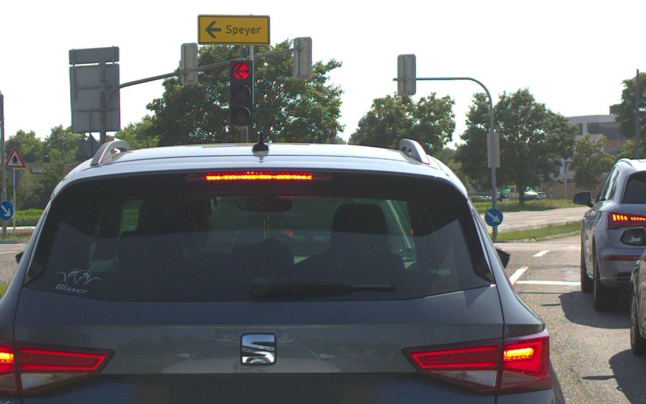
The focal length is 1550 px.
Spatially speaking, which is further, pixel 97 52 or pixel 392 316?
pixel 97 52

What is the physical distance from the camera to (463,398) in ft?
13.3

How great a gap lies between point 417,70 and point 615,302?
35064mm

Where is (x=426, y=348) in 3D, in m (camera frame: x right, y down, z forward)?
(0.27, 0.38, 4.04)

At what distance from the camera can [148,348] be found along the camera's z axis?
157 inches

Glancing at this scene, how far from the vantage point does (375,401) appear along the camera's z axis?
156 inches

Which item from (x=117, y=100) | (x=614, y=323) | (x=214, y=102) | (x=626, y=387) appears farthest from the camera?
(x=214, y=102)

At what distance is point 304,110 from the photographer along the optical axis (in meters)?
72.3

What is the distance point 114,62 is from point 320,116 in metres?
18.2

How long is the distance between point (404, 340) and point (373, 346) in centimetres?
9

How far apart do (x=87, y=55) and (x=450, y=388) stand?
163ft

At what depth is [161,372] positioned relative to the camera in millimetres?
3963

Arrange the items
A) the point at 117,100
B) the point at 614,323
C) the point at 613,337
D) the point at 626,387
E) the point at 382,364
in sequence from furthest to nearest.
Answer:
1. the point at 117,100
2. the point at 614,323
3. the point at 613,337
4. the point at 626,387
5. the point at 382,364

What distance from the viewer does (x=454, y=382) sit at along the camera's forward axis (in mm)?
3965

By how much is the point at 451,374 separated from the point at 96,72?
49.5m

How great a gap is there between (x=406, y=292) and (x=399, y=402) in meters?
0.29

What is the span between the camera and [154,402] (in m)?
4.00

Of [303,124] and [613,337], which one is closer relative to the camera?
[613,337]

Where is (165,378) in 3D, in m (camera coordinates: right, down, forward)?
(-0.40, 0.45, 3.98)

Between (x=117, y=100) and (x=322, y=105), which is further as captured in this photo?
(x=322, y=105)

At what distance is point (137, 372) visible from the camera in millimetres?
3954

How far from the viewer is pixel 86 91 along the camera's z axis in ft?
173

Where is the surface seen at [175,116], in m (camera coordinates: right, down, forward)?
(-6.50, -3.73, 68.01)
